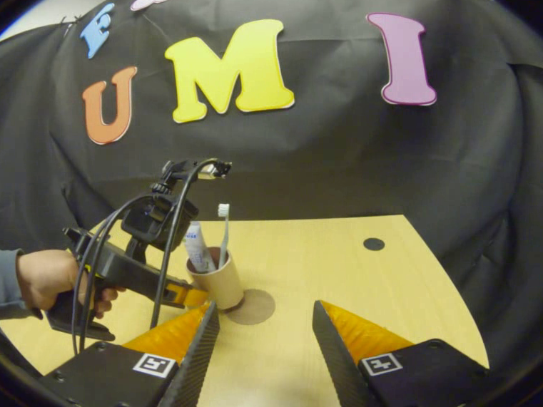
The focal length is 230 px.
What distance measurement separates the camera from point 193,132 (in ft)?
1.985

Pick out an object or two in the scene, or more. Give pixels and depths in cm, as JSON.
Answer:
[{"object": "coaster", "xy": [252, 306], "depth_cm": 39.9}]

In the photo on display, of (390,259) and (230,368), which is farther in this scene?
(390,259)

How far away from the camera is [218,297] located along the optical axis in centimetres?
33.8

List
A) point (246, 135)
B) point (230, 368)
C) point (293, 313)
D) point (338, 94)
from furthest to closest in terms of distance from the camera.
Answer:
1. point (246, 135)
2. point (338, 94)
3. point (293, 313)
4. point (230, 368)

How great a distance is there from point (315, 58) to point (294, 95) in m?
0.125

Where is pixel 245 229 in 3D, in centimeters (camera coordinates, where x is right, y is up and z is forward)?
(-7.7, -8.8, 67.4)

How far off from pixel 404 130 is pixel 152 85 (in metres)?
0.751

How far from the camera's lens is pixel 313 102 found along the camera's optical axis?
19.23 inches

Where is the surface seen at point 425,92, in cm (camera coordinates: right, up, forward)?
(37.6, 30.9, 39.5)

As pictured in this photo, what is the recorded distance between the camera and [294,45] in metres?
0.434

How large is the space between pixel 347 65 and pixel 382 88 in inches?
4.08

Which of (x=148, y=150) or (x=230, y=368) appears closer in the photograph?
(x=230, y=368)

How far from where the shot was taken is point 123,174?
2.341ft

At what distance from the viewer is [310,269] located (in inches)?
18.84

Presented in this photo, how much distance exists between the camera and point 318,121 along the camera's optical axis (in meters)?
0.507

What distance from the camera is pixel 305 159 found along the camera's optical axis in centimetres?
56.8

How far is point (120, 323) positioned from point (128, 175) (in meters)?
0.583
